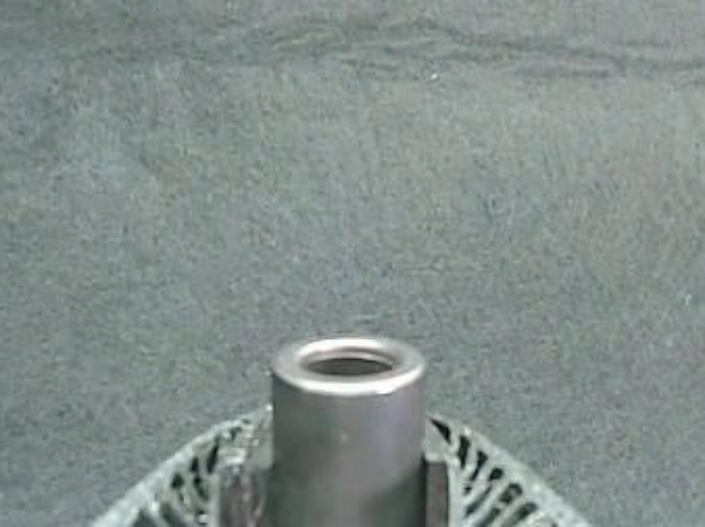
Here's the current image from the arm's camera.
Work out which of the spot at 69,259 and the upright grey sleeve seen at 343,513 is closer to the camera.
the upright grey sleeve seen at 343,513

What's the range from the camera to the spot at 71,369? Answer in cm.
about 19.5 centimeters

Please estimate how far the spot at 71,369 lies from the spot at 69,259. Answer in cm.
about 2.4 centimeters

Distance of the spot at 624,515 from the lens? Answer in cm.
about 23.1 centimeters

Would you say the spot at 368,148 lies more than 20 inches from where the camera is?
no

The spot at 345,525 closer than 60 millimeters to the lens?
no

